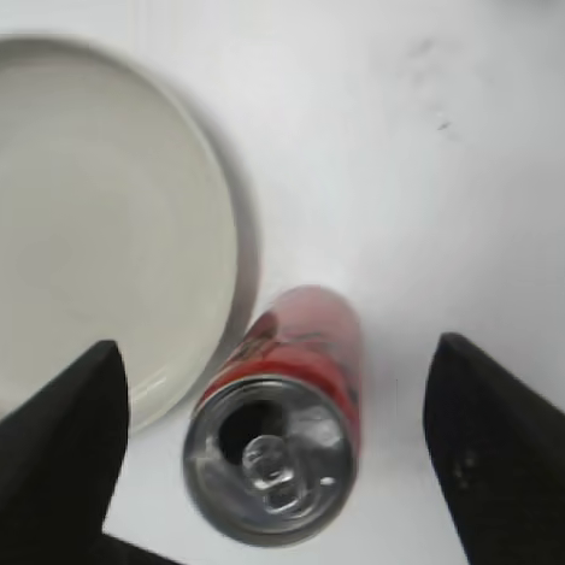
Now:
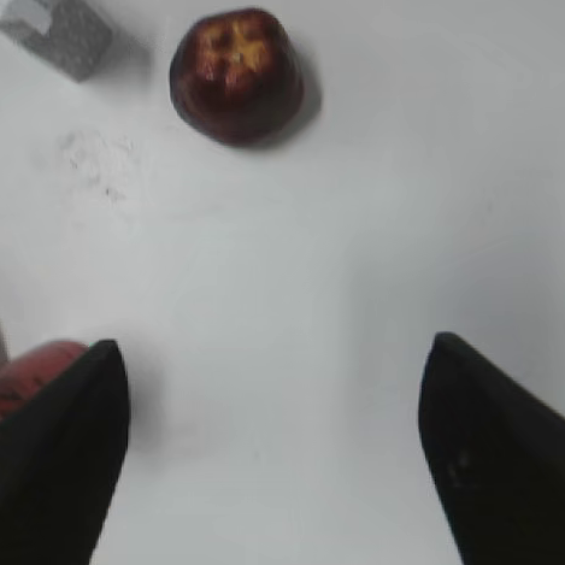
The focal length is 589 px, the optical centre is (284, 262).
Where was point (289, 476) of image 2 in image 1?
hidden
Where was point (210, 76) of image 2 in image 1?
out of view
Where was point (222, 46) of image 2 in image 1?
out of view
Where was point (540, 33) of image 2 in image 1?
out of view
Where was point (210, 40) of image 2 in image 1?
out of view
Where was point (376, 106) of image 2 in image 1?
out of view
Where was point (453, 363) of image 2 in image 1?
on the gripper
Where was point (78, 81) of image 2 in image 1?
out of view
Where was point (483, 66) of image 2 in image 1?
out of view
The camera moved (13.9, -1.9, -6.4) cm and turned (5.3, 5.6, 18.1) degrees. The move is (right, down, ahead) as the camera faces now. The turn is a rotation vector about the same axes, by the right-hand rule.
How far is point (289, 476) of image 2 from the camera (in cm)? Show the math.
Match in image 1: hidden, so can't triangulate
Depth ≈ 37.9 cm
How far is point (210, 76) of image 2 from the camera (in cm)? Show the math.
Match in image 1: out of view, so can't triangulate
Depth ≈ 28.6 cm
